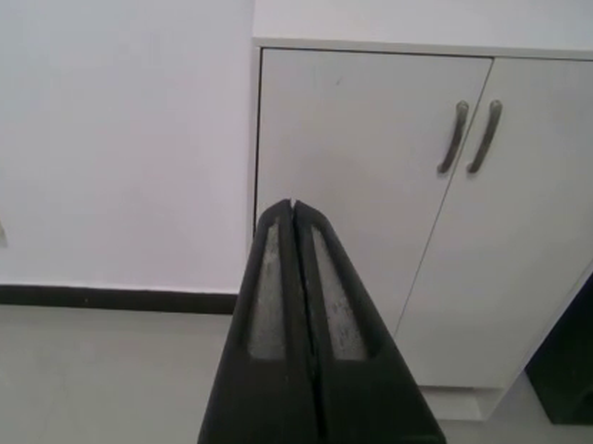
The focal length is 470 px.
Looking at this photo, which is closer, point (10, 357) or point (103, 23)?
point (103, 23)

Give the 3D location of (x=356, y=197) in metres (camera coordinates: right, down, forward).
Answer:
(0.067, -0.027, 0.545)

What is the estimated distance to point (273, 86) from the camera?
0.447m

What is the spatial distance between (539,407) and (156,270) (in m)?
0.812

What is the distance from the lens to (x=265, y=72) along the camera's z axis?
43.7cm

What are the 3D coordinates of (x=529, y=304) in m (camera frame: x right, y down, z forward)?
(0.328, 0.118, 0.690)

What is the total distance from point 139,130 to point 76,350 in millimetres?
496

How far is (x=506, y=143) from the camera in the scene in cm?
51.7

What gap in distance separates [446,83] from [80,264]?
30.81 inches

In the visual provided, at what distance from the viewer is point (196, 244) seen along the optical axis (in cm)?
91.1

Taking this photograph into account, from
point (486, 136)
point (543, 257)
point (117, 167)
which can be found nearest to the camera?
point (486, 136)

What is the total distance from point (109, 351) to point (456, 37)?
2.766 ft

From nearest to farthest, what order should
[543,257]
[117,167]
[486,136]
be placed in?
[486,136], [543,257], [117,167]

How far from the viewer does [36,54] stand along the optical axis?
66.1cm

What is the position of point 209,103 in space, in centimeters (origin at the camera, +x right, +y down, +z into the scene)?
(-13.8, -18.5, 72.5)

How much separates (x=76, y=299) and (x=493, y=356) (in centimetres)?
82.7

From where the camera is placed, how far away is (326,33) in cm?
43.5

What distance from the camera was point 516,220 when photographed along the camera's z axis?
58.6 cm

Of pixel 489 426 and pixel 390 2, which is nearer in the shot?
pixel 390 2

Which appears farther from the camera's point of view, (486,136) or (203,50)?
(203,50)

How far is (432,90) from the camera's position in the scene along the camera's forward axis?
18.49 inches

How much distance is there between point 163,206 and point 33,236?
0.280 meters

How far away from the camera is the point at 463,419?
0.912 meters
